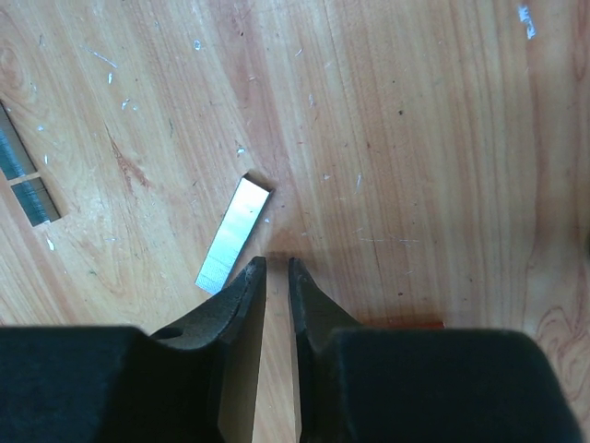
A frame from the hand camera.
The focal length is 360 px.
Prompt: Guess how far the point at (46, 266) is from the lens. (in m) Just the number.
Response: 0.190

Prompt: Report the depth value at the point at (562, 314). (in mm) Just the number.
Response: 132

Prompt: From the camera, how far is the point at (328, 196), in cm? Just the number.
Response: 13.6

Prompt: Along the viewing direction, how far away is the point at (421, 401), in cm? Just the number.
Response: 3.0

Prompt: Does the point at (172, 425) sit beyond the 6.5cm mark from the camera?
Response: No.

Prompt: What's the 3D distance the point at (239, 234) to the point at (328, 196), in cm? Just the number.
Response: 4.0

